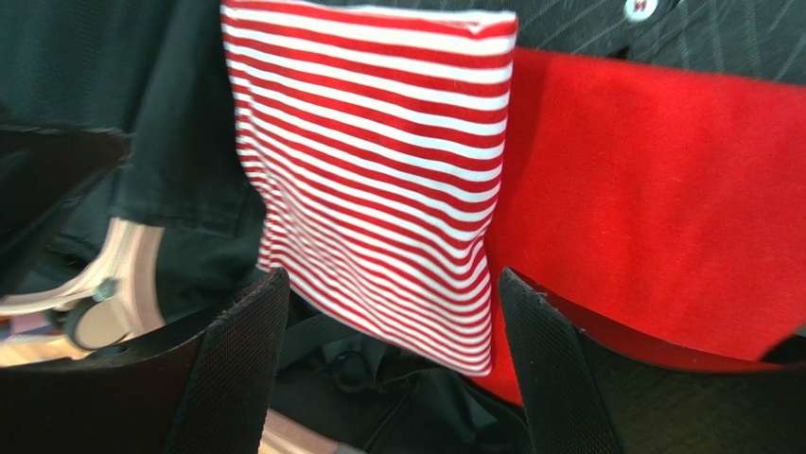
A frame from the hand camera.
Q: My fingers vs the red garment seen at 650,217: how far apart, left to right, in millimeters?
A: 115mm right
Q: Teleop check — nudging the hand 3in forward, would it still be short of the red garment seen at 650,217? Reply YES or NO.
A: NO
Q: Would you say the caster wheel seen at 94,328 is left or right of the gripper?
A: left
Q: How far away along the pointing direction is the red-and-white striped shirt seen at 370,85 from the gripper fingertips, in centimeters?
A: 8.2cm
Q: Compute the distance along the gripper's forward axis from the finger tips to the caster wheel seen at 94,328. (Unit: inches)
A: 2.6in
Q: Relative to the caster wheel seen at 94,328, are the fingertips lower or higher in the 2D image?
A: higher
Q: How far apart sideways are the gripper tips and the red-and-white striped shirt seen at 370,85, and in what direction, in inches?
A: 0.5in left
